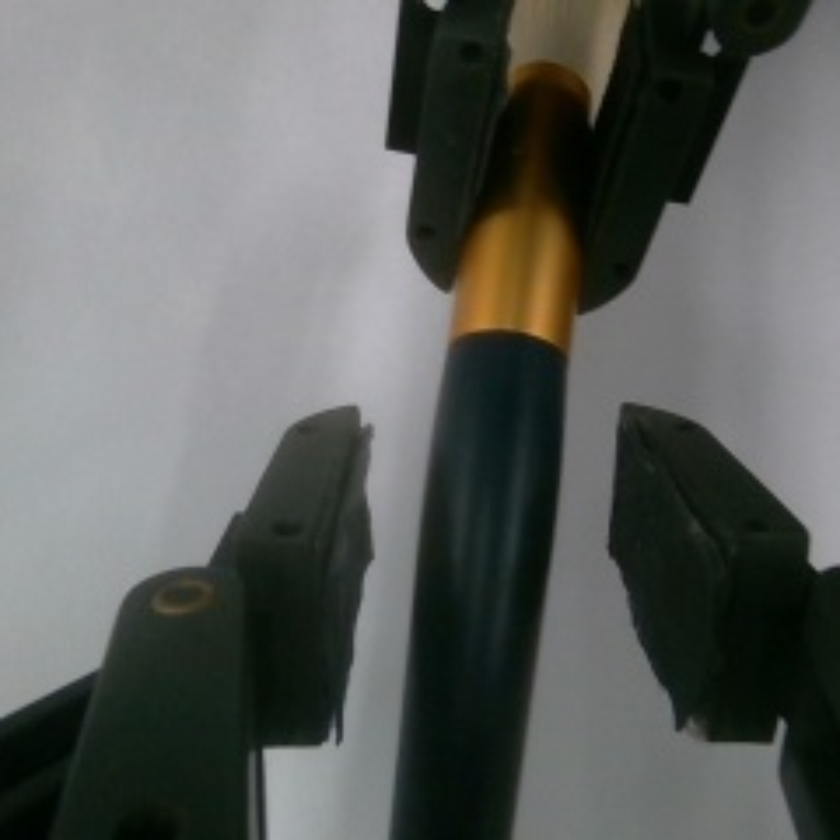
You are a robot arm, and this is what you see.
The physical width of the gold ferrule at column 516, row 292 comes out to 0.014 meters.
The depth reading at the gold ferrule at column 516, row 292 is 0.101 meters.
